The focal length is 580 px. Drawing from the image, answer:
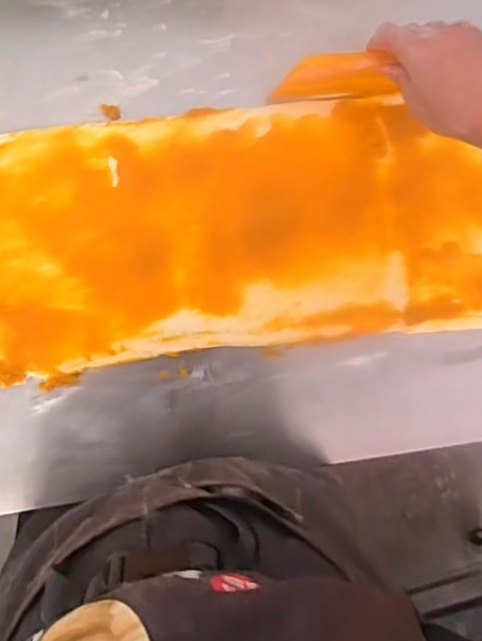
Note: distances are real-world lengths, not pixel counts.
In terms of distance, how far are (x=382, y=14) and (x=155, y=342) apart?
0.453 m

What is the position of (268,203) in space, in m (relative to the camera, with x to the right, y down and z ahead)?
(0.030, -0.131, 0.627)

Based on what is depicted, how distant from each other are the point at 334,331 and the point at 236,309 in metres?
0.114

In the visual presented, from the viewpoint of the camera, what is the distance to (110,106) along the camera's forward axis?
0.595 m

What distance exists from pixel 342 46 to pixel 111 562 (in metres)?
0.549

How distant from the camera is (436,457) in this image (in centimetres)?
161.1

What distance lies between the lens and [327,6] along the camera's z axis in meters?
0.613

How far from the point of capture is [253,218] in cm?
62.9

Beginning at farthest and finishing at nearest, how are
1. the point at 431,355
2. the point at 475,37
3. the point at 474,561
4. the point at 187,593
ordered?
the point at 474,561, the point at 431,355, the point at 475,37, the point at 187,593

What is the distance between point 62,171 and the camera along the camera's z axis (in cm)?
58.8

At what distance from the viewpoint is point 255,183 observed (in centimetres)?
62.3

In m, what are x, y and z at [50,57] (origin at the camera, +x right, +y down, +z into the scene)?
(-0.208, -0.286, 0.575)

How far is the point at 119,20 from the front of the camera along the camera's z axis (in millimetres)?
582

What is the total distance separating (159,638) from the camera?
319mm

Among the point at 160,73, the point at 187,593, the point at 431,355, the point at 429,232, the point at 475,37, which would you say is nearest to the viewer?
the point at 187,593

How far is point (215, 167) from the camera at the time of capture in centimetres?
61.4

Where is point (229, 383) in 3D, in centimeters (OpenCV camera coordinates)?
(-1.4, 6.6, 66.9)

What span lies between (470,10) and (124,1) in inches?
15.75

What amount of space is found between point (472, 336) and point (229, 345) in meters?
0.288

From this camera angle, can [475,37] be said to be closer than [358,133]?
Yes

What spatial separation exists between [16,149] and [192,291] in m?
0.244

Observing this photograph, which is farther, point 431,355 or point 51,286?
point 431,355
